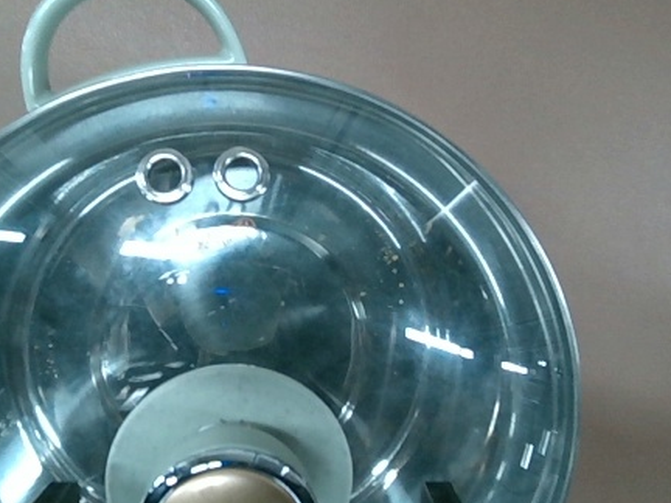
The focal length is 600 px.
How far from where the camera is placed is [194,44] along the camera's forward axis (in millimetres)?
303

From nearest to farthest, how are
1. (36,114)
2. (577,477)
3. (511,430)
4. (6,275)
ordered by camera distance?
(36,114)
(6,275)
(511,430)
(577,477)

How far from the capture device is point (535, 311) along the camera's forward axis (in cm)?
21.1

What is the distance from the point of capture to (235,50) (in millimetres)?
200

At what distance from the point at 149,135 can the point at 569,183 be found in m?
0.251

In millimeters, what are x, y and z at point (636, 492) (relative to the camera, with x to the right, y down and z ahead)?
(189, 153, 388)

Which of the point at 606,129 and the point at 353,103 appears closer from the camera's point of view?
the point at 353,103

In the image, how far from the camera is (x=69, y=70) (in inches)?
11.54

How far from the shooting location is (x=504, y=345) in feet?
0.713

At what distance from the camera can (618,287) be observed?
367 mm

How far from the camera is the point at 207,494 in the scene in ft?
0.470

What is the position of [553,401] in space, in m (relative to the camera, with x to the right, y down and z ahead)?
(0.076, 0.052, 0.214)

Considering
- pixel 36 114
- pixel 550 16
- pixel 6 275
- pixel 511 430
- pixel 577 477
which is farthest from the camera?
pixel 577 477

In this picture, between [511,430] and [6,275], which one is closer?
[6,275]

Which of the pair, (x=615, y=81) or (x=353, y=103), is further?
(x=615, y=81)

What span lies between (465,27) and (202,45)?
13.9cm

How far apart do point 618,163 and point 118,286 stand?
0.286m

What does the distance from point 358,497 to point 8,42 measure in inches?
10.56

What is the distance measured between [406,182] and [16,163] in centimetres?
12.4

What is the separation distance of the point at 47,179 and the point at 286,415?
0.347 feet

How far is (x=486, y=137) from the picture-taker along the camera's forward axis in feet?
1.115

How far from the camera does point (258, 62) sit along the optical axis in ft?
1.015

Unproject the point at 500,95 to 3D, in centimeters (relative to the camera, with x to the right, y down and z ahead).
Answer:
(9.0, -8.5, 33.8)
